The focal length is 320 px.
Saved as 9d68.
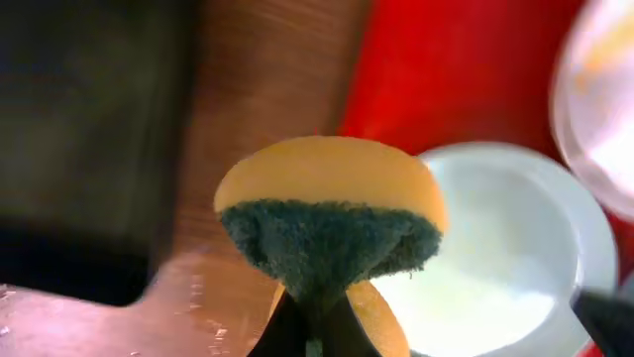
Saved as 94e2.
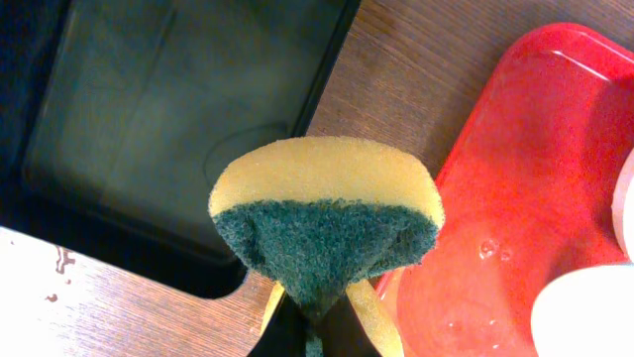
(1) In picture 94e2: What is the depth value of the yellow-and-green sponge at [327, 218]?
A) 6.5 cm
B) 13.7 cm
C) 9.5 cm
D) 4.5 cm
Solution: A)
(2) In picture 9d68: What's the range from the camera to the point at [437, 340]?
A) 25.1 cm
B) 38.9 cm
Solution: A)
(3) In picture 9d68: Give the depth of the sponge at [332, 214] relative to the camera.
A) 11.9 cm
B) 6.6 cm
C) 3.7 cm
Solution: B)
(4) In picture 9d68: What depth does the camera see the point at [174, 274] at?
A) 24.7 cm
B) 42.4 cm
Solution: A)
